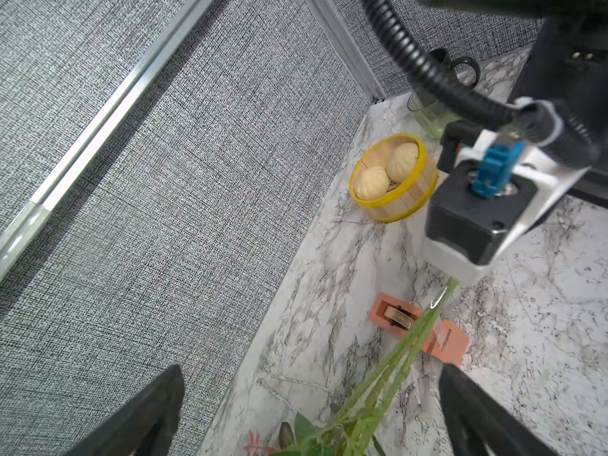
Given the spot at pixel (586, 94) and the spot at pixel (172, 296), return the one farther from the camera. spot at pixel (172, 296)
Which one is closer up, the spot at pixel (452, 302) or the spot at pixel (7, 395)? spot at pixel (452, 302)
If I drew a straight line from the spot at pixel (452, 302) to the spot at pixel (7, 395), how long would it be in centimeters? 72.9
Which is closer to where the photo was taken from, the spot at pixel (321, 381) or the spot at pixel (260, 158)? spot at pixel (321, 381)
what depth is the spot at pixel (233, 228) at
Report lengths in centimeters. 61.6
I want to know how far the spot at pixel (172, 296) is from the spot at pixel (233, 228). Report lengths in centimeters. 19.1
